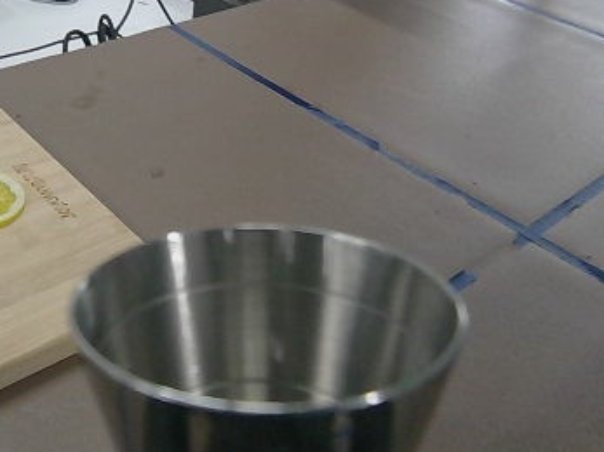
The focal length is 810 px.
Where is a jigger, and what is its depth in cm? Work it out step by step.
Location: (253, 426)
Endpoints: (91, 377), (444, 377)
Apparent span = 444 - 91 = 353 px
Actual span ≈ 7.3 cm
Distance = focal length · actual span / apparent span = 810 · 7.3 / 353 = 16.8 cm
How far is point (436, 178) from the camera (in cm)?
61.0
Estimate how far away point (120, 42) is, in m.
0.77
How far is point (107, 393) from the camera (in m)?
0.17
